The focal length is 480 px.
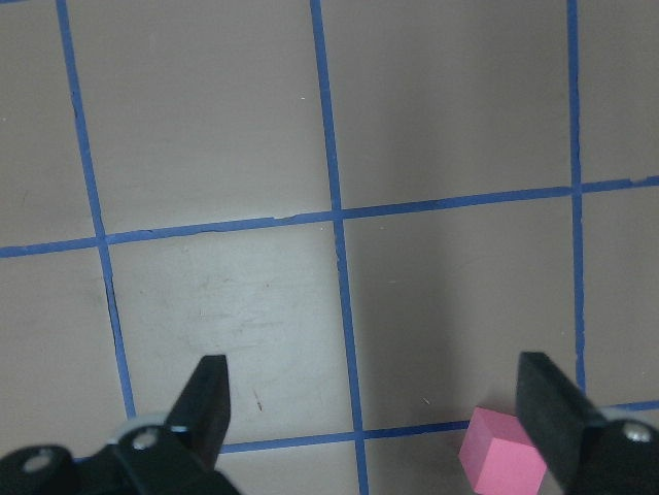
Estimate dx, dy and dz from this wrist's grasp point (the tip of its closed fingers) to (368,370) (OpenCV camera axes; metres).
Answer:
(0.020, 0.092, 0.348)

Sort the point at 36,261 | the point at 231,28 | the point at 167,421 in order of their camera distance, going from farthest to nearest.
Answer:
1. the point at 36,261
2. the point at 231,28
3. the point at 167,421

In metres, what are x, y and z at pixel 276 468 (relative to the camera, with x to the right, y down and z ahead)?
(-0.067, 0.242, 0.523)

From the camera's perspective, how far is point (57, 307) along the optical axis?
1.622ft

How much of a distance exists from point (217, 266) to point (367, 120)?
20.9cm

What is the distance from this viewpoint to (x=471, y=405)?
514 millimetres

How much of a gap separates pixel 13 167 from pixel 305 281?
308 mm

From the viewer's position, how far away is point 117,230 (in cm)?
48.3

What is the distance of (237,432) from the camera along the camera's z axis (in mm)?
517

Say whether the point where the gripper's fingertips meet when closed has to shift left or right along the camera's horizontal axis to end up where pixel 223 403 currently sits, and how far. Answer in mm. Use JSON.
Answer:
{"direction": "left", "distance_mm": 44}

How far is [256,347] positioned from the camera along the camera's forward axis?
50.3cm

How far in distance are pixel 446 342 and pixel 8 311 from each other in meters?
0.454

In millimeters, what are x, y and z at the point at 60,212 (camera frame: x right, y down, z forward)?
(-277, -33, 480)

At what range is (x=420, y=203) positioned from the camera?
0.481m

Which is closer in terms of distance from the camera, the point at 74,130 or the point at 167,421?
the point at 167,421

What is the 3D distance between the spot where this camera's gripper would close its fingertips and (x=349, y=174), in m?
0.336

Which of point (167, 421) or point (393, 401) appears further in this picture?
point (393, 401)

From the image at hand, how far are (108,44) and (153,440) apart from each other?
46.3 cm

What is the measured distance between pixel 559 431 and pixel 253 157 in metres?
0.405

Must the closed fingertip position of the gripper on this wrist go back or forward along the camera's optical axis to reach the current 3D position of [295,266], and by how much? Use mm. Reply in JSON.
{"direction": "forward", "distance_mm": 331}

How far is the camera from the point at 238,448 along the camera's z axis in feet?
1.705

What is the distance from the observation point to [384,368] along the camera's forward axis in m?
0.507

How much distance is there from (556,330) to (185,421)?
18.70 inches

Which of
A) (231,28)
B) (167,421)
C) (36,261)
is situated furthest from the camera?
(36,261)

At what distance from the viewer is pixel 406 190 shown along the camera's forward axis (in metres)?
0.479

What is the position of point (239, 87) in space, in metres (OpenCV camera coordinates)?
(-0.095, -0.153, 0.463)

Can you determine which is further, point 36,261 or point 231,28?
point 36,261
